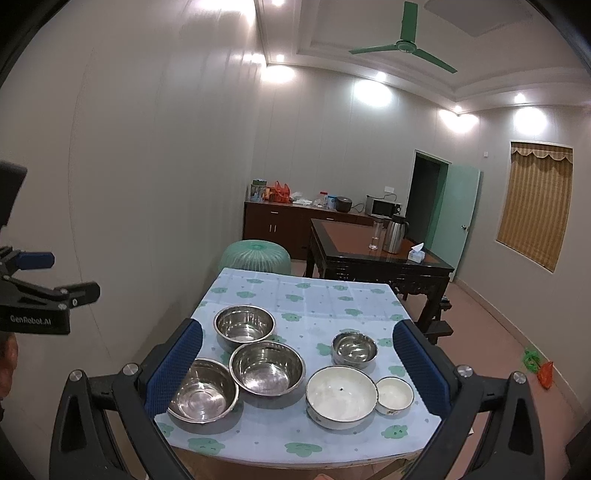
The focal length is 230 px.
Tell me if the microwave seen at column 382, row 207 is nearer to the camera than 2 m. No
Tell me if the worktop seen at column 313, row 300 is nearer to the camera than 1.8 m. Yes
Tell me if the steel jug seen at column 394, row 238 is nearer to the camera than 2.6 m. Yes
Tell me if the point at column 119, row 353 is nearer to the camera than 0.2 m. No
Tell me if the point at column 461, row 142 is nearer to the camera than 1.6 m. No
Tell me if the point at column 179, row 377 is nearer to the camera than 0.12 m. Yes
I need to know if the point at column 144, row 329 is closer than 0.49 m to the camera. No
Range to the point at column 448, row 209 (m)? Measured from the camera, the point at column 448, row 209 is 3.43 m away.
